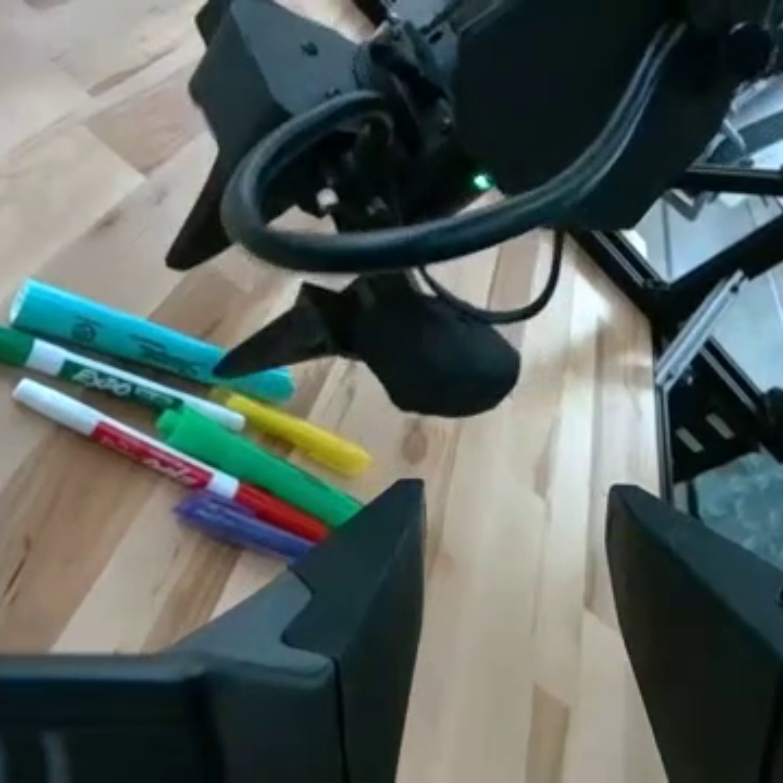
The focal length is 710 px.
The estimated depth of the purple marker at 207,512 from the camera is 287 millimeters.
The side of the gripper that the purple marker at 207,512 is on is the left.
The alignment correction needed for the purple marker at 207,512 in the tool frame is 116 millimeters left and 87 millimeters down.
